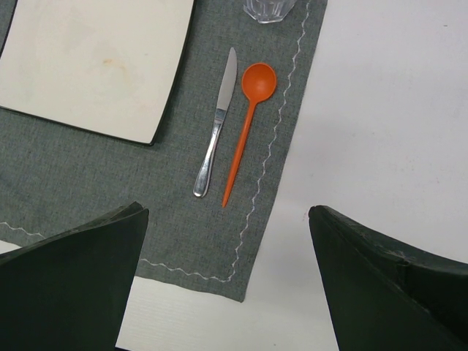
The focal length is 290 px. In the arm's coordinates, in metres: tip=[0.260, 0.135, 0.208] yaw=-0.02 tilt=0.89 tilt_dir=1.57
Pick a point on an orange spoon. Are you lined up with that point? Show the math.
Orange spoon: pixel (248, 117)
Spot straight below the gripper: (233, 192)
Offset right in the image ~ 0.019 m
Offset up in the image ~ 0.090 m
Image right, in the arm's axes = (cos(yaw), sin(yaw)) = (cos(-0.02), sin(-0.02)) = (1.000, -0.020)
Image up, in the arm's axes = (-sin(yaw), cos(yaw)) = (0.020, 1.000)
Move = offset right * image right + offset up * image up = 0.019 * (1.000, -0.020) + 0.090 * (0.020, 1.000) = (0.021, 0.090) m
Target = tip + move = (0.260, 0.135) + (0.021, 0.090) = (0.281, 0.225) m
Length of the move = sqrt(0.021**2 + 0.090**2) = 0.092 m
Lined up (within 0.02 m)? 0.092 >= 0.02, so no
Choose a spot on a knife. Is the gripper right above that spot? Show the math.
Knife: pixel (216, 124)
Spot straight below the gripper: (233, 192)
Offset right in the image ~ -0.021 m
Offset up in the image ~ 0.083 m
Image right, in the arm's axes = (cos(yaw), sin(yaw)) = (cos(-0.02), sin(-0.02)) = (1.000, -0.020)
Image up, in the arm's axes = (-sin(yaw), cos(yaw)) = (0.020, 1.000)
Move = offset right * image right + offset up * image up = -0.021 * (1.000, -0.020) + 0.083 * (0.020, 1.000) = (-0.019, 0.083) m
Target = tip + move = (0.260, 0.135) + (-0.019, 0.083) = (0.241, 0.218) m
Length of the move = sqrt((-0.019)**2 + 0.083**2) = 0.085 m
Lined up (within 0.02 m)? 0.085 >= 0.02, so no
